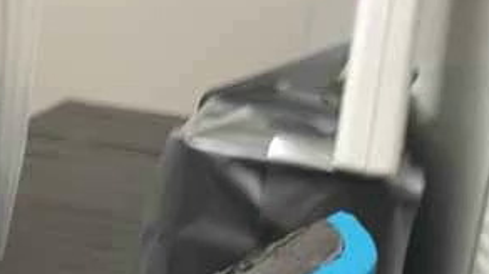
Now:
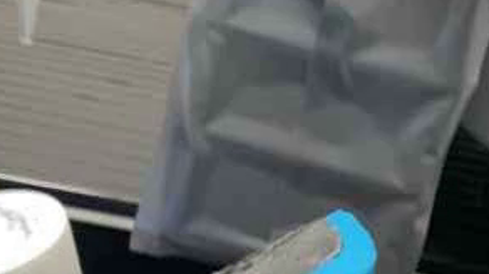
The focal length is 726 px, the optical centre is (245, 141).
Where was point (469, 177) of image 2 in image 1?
out of view
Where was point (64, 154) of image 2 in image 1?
out of view
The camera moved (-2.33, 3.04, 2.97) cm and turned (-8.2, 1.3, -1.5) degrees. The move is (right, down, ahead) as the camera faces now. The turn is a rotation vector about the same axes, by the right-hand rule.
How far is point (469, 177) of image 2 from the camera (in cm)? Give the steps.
In image 1: out of view, so can't triangulate
Depth ~ 29.8 cm
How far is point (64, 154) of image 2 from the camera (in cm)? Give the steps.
In image 1: out of view, so can't triangulate
Depth ~ 30.2 cm
